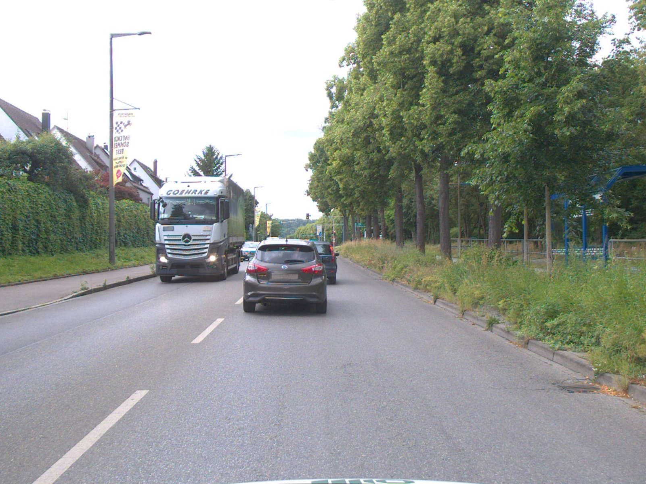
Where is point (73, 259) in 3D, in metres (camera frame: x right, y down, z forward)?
(-10.92, 0.72, 28.65)

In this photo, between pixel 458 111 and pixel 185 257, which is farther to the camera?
pixel 185 257

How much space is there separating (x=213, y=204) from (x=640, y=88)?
2902 centimetres

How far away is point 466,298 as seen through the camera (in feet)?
46.0

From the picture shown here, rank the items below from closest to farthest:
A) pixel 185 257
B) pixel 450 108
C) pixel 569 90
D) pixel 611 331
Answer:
pixel 611 331 → pixel 569 90 → pixel 450 108 → pixel 185 257

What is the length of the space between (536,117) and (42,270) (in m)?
18.5

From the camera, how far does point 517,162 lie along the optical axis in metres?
13.6

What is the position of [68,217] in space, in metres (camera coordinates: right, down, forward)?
(-11.95, -1.11, 30.68)

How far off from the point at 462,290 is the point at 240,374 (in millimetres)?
7521

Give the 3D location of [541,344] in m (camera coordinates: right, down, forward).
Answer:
(3.15, 1.41, 9.36)

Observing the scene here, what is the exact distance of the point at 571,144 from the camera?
46.4ft

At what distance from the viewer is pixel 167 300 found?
57.0 feet

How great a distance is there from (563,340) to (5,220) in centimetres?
2158

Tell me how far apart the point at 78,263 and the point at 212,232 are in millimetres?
7435

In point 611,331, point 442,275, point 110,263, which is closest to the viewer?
point 611,331

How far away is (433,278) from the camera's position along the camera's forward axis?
1859cm

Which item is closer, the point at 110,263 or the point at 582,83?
the point at 582,83

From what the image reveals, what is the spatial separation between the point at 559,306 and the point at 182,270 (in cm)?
1753

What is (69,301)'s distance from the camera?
17.6 metres

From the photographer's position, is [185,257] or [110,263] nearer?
[185,257]

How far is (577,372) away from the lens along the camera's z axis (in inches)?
311

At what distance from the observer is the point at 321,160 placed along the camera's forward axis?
5164cm

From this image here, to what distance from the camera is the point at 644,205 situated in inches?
1580
